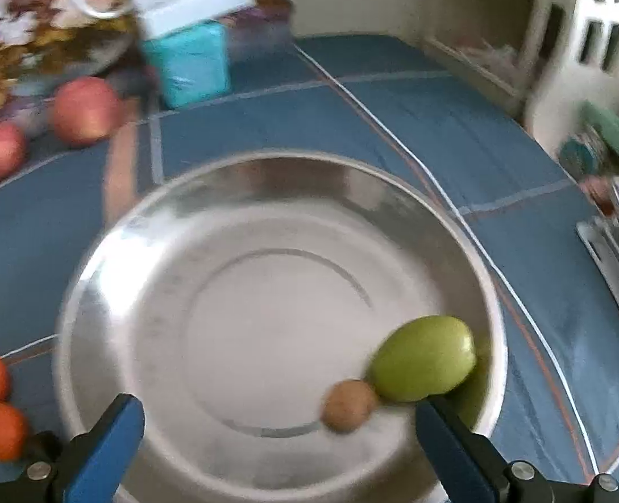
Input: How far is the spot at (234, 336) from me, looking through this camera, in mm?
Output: I'd say 183 millimeters.
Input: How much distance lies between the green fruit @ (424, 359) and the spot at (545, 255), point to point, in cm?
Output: Approximately 16 centimeters.
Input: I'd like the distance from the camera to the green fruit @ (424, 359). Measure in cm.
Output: Depth: 15 centimeters.
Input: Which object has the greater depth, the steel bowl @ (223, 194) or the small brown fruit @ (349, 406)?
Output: The steel bowl.
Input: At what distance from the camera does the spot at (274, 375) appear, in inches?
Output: About 7 inches.
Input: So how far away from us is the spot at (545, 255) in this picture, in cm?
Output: I'd estimate 22 centimeters.
